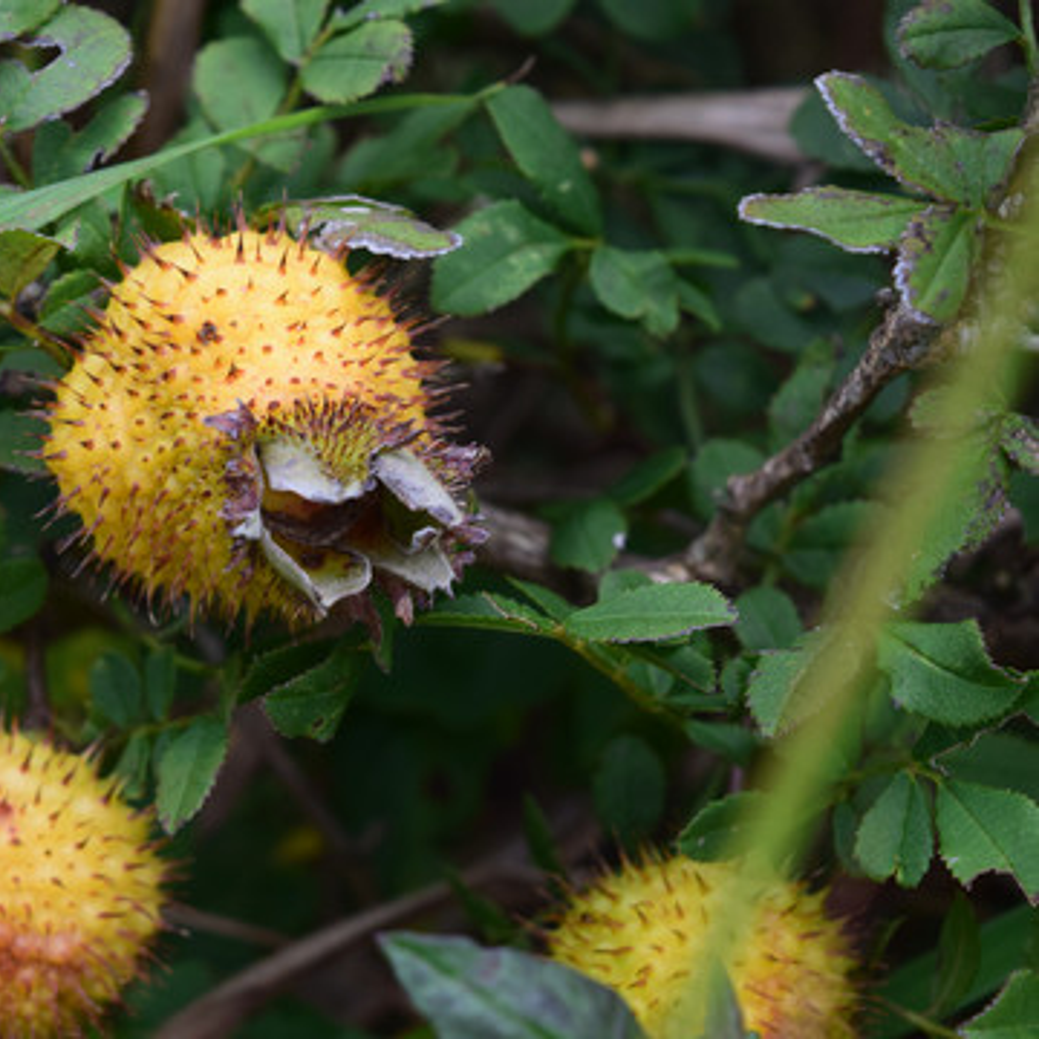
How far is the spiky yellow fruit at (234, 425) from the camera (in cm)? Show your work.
Opposite edges: (40, 452), (484, 455)
Physical span ≈ 3.9 cm
Apparent span = √((484 − 40)² + (455 − 452)²) = 444 px
Focal length ≈ 5530 px
Distance from the camera = focal length × physical span / apparent span = 5530 × 3.9 / 444 = 48.6 cm
